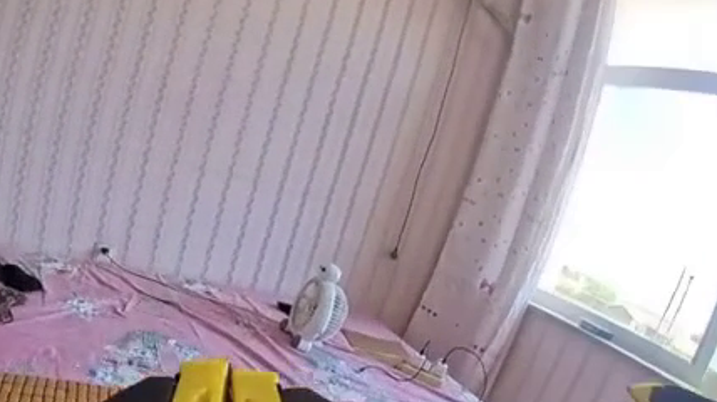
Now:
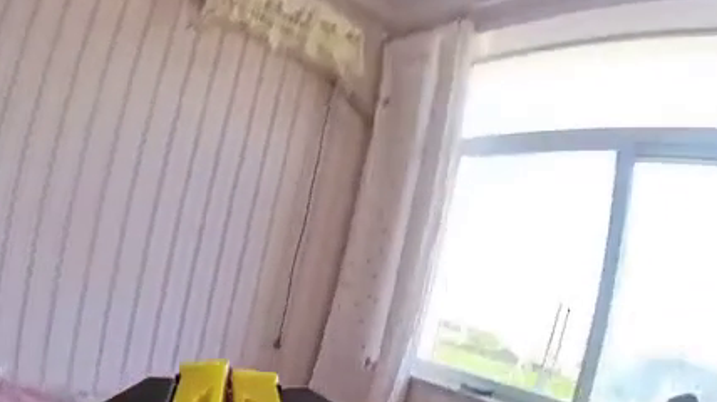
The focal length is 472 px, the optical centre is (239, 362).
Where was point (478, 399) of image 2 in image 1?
[598, 341]
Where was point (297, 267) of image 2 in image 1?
[422, 179]
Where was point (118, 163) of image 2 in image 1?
[241, 55]
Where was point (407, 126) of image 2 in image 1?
[550, 44]
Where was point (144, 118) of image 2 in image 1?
[270, 11]
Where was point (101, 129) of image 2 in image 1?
[224, 21]
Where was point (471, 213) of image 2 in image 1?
[611, 146]
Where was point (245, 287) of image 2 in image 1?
[366, 193]
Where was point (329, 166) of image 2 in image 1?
[464, 78]
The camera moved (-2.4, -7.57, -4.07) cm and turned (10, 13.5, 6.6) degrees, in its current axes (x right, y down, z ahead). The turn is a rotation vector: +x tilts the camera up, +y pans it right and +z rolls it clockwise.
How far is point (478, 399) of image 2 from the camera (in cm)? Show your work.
In image 1: (598, 341)
Lens distortion: too large to triangulate
Depth ≈ 205.9 cm
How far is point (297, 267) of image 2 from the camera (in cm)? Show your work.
In image 1: (422, 179)
Lens distortion: too large to triangulate
Depth ≈ 264.0 cm
